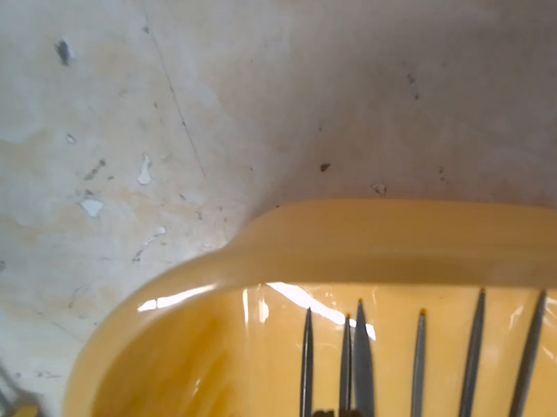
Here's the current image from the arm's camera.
How far from the camera would you say the surface at (x=548, y=131) is? Reply in plain English.
Answer:
10.0 cm.
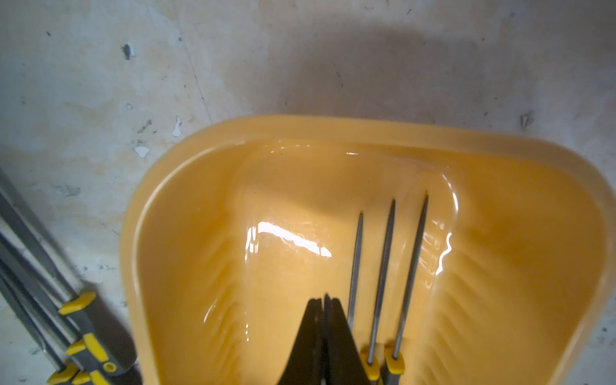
How far from the camera would you say the surface at (x=213, y=93) is? Reply in plain English.
Answer:
11.3 cm.
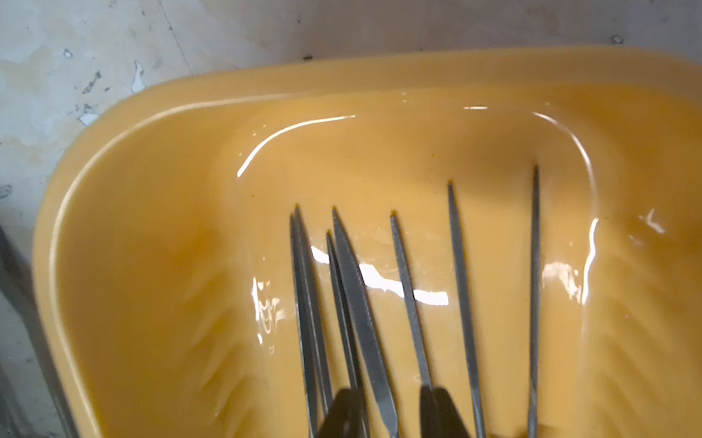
How far from the camera would you say the surface at (x=31, y=404) is? Reply in plain English.
Answer:
20.4 cm.
